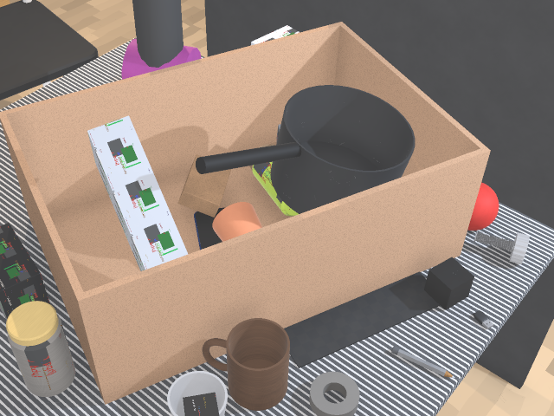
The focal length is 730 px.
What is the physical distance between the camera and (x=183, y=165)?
4.301 feet

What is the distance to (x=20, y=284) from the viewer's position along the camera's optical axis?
1032mm

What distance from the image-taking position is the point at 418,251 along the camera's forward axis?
1.120 m

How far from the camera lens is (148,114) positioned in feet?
3.943

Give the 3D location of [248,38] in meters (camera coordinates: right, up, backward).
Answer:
(-0.068, 0.411, -1.771)

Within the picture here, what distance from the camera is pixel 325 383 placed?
98.9 centimetres

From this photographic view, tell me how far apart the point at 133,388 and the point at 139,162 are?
1.008 ft

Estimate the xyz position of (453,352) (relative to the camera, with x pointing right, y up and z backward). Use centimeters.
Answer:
(25.3, -20.7, -105.4)

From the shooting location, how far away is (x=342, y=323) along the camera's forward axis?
3.550 feet

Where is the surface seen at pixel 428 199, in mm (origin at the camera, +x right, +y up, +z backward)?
(216, 12, -1042)

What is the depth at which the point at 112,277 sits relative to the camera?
44.70 inches

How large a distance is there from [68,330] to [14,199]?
0.315 metres

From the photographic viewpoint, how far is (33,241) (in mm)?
1191

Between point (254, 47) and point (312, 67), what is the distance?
0.135 m

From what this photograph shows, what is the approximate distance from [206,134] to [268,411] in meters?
0.522

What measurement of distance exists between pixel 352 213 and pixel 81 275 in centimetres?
44.9

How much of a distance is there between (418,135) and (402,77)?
0.096 m

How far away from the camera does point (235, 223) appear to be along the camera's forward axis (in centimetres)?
108.5
